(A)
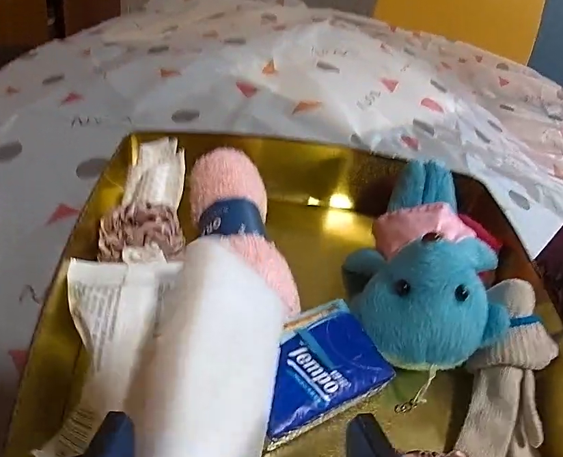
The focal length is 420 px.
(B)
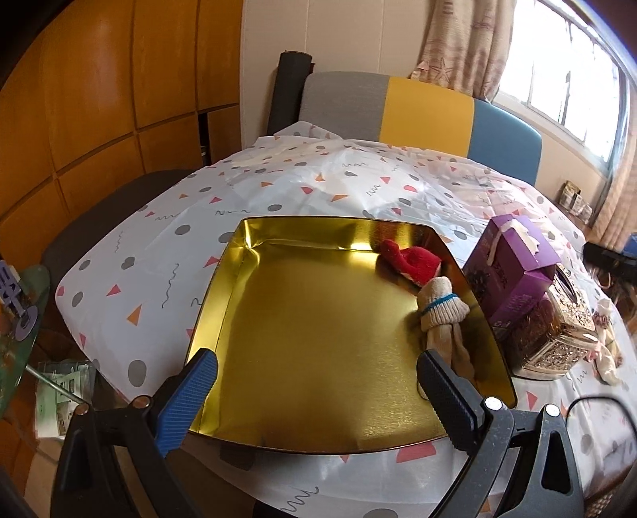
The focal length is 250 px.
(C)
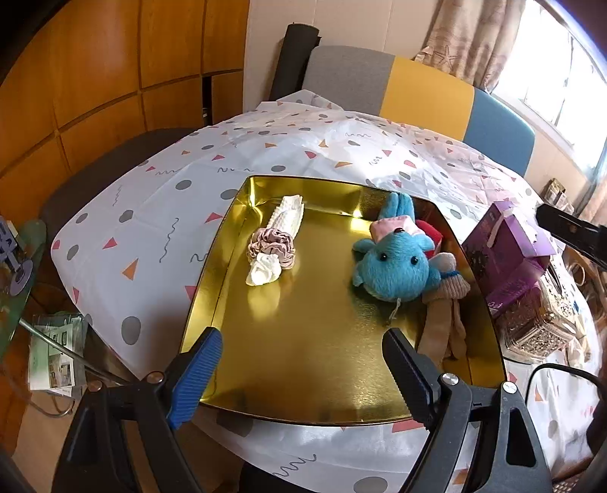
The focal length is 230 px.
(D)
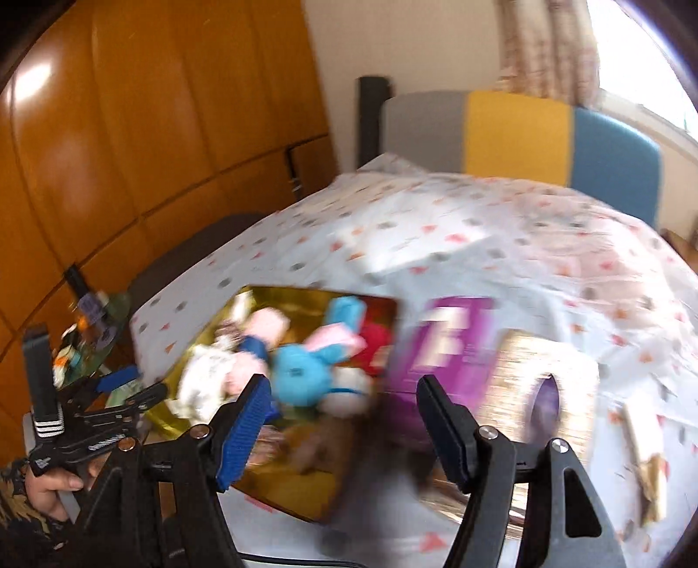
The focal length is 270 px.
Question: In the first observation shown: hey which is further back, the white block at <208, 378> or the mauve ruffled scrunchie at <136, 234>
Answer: mauve ruffled scrunchie

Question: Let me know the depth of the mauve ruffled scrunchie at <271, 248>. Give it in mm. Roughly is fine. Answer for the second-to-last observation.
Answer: 227

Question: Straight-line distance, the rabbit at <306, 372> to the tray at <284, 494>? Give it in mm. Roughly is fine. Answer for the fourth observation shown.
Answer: 140

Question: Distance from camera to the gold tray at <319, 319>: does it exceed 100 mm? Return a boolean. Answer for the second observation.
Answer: true

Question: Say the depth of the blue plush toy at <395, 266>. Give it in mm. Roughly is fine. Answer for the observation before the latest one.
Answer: 208

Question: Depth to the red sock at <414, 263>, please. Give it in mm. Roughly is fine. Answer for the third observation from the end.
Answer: 306

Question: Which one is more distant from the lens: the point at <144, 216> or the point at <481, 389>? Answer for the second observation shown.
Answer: point at <144, 216>

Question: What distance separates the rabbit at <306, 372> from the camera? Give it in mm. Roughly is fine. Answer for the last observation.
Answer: 277

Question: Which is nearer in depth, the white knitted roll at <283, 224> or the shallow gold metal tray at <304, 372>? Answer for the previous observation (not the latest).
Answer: shallow gold metal tray

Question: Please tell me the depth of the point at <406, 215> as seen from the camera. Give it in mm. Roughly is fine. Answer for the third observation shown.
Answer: 265

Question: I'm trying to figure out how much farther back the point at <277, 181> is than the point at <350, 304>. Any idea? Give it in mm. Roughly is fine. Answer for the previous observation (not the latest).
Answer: 68

